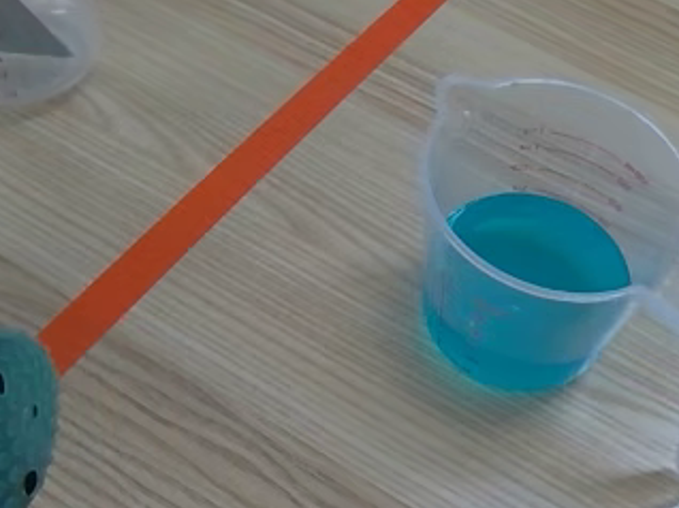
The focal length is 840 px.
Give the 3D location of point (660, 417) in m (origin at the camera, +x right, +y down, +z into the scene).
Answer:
(0.125, 0.063, 0.309)

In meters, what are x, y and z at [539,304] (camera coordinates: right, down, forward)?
(0.060, 0.015, 0.249)

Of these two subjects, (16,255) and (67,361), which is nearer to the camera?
(67,361)

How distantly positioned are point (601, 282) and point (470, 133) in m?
0.08

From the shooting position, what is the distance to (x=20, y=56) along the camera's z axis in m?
0.38

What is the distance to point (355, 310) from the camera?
1.118ft

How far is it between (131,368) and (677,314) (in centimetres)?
20.0

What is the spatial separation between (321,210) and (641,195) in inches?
5.46

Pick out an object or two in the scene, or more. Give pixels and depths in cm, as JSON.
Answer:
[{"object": "blue cup", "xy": [547, 246], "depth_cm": 33.3}]

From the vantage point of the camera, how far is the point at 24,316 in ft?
1.12

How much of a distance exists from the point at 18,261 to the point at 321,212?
0.400 feet

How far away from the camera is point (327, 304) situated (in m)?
0.34

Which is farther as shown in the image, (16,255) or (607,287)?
(16,255)

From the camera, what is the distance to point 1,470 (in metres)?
0.10

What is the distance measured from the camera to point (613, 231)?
318 millimetres

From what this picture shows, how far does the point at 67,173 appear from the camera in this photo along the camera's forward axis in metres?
0.38

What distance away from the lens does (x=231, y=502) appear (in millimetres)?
294
